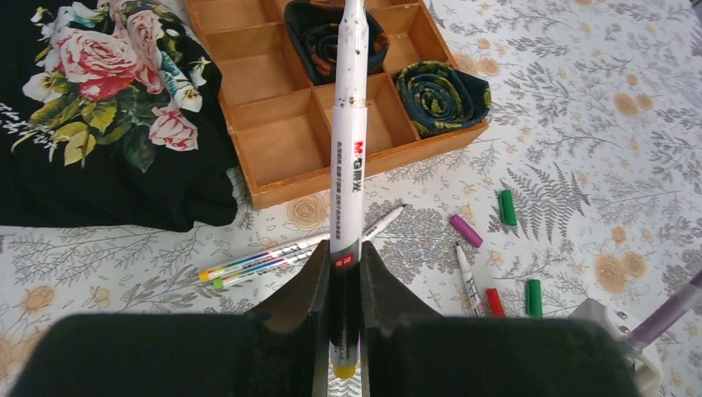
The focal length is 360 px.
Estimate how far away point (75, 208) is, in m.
0.291
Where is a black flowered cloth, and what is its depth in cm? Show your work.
Location: (444, 95)
Edges: (404, 104), (488, 83)
Apparent span = √((488 - 404)² + (104 - 83)²) = 87 px
Physical span ≈ 9.2 cm
Distance from the camera = focal length × physical span / apparent span = 360 × 9.2 / 87 = 38.1 cm
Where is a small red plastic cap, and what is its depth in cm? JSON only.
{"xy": [493, 295], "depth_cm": 36.9}
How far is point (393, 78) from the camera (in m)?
0.385
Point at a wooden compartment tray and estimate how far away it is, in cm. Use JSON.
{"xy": [276, 107], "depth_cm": 35.5}
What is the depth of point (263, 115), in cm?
35.9
